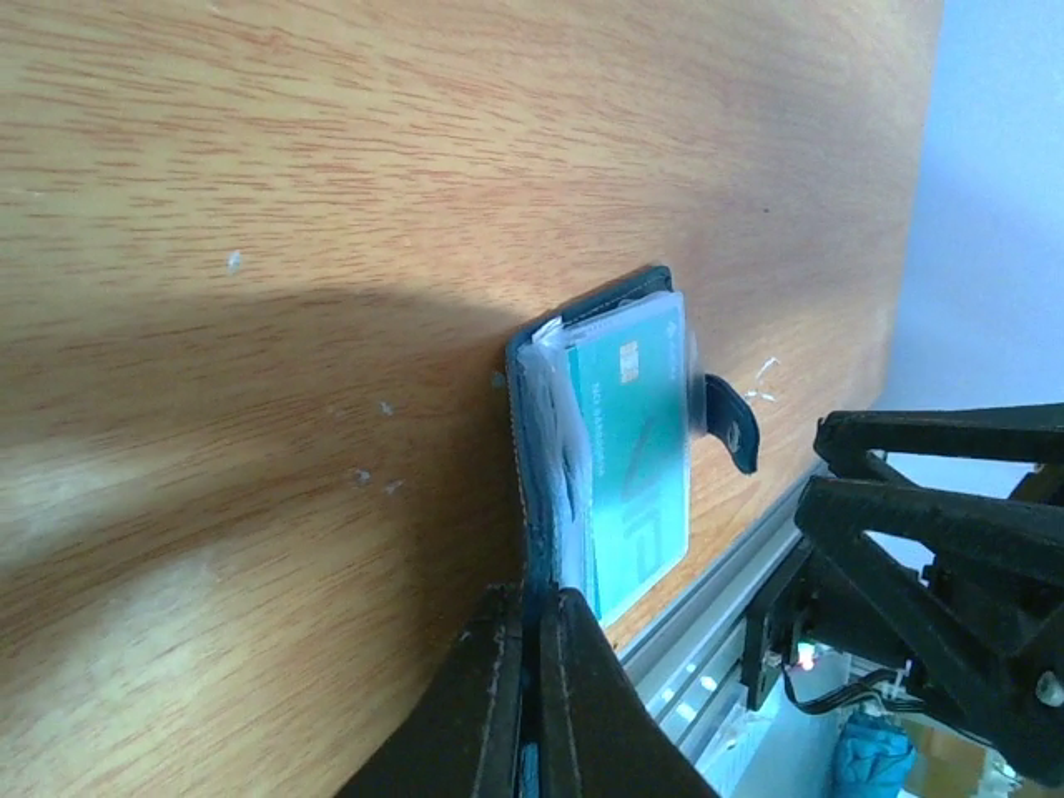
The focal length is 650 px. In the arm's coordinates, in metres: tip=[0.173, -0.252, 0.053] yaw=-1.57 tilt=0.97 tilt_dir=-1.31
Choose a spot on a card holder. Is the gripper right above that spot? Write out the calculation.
Card holder: at (610, 394)
Where the gripper would land: (334, 540)
Error right in the image ≈ 0.078 m
Error up in the image ≈ 0.015 m
Image right, in the arm's axes = (cos(yaw), sin(yaw)) = (cos(-1.57), sin(-1.57)) = (0.001, -1.000)
Image up, in the arm's axes = (-sin(yaw), cos(yaw)) = (1.000, 0.001)
Move = error right × image right + error up × image up = 0.078 × (0.001, -1.000) + 0.015 × (1.000, 0.001) = (0.015, -0.078) m
New position = tip + move = (0.173, -0.252) + (0.015, -0.078) = (0.188, -0.330) m
Length of the move = √(0.015² + (-0.078)²) = 0.079 m
Lined up (within 0.02 m)? 0.079 ≥ 0.02, so no
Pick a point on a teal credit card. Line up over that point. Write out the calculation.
Teal credit card: at (625, 353)
Where the gripper would land: (334, 540)
Error right in the image ≈ 0.085 m
Error up in the image ≈ 0.025 m
Image right, in the arm's axes = (cos(yaw), sin(yaw)) = (cos(-1.57), sin(-1.57)) = (0.001, -1.000)
Image up, in the arm's axes = (-sin(yaw), cos(yaw)) = (1.000, 0.001)
Move = error right × image right + error up × image up = 0.085 × (0.001, -1.000) + 0.025 × (1.000, 0.001) = (0.025, -0.085) m
New position = tip + move = (0.173, -0.252) + (0.025, -0.085) = (0.198, -0.337) m
Length of the move = √(0.025² + (-0.085)²) = 0.089 m
Lined up already (within 0.02 m)? 0.089 ≥ 0.02, so no
